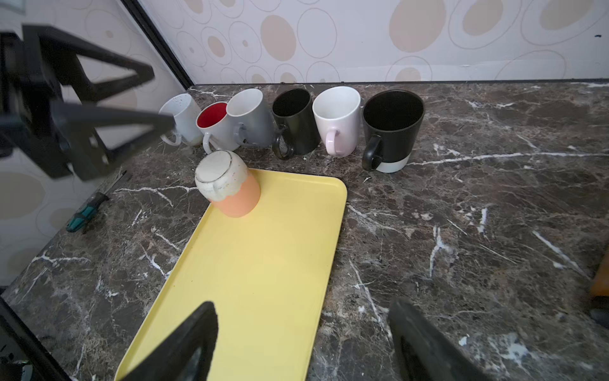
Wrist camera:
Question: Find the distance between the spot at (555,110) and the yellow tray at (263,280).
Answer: 0.556 meters.

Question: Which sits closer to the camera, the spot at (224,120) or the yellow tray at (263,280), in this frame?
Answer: The yellow tray at (263,280).

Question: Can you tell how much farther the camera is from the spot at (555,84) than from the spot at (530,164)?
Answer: 0.065 meters.

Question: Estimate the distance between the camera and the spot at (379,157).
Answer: 0.341 meters.

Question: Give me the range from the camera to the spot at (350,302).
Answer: 0.290 meters.

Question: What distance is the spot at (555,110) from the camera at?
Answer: 0.362 meters.

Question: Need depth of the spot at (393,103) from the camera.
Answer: 0.349 meters.

